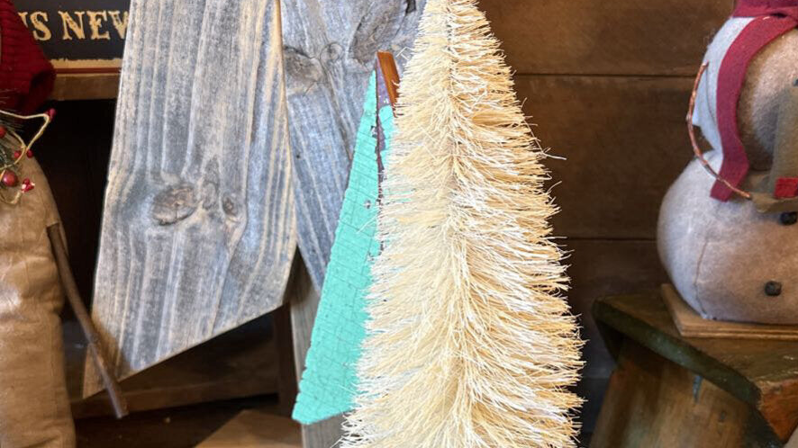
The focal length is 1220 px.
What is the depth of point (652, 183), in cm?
104.8
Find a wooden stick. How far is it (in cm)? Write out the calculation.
Position in the image: (85, 322)
Opposite edges: (49, 226), (123, 416)
Apparent span = sqrt((123 - 49)^2 + (416 - 226)^2) = 204 px
Actual span ≈ 15.8 cm
Depth = focal length * actual span / apparent span = 1220 * 15.8 / 204 = 94.5 cm
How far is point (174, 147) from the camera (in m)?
0.906
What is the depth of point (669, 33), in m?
0.989
